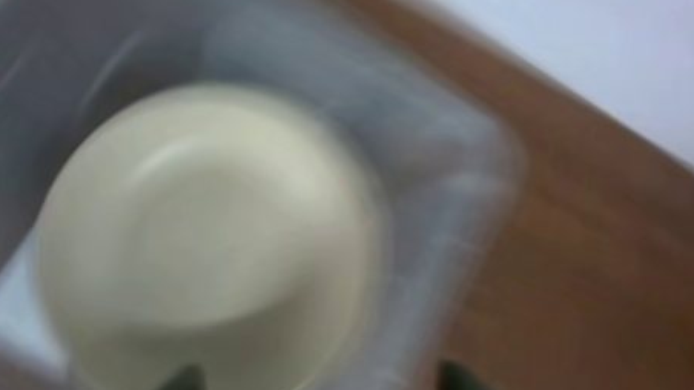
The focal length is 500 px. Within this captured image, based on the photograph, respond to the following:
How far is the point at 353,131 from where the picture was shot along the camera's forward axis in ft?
1.42

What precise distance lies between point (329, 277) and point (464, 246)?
14.9 centimetres

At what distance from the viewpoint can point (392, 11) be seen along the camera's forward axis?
473 millimetres

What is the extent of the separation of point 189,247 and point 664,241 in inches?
17.55

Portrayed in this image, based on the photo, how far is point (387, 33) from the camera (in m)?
0.47

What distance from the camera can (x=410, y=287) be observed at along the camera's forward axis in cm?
41.6

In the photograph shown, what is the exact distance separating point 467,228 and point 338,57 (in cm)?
18.8

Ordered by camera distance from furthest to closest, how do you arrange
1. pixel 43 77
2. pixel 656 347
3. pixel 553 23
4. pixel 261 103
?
1. pixel 656 347
2. pixel 553 23
3. pixel 43 77
4. pixel 261 103

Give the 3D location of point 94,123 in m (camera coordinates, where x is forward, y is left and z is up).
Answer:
(0.372, 0.195, 0.055)

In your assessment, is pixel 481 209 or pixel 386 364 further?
pixel 481 209

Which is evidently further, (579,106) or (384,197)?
(579,106)

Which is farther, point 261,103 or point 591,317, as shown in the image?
point 591,317

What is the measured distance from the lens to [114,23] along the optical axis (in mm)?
394

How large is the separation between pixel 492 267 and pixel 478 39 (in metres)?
0.22

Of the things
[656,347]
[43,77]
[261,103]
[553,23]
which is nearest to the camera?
[261,103]

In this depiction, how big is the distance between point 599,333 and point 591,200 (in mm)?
123

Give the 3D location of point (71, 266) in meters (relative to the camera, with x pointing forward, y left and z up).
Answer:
(0.315, 0.182, -0.047)

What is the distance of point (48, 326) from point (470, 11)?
422 millimetres

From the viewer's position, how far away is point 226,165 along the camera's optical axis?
14.14 inches

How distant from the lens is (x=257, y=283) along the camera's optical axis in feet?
1.15

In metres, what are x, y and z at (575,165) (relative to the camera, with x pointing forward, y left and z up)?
(0.492, -0.216, 0.028)

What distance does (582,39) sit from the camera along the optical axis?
1.461 ft

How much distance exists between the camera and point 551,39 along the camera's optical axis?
0.46 metres
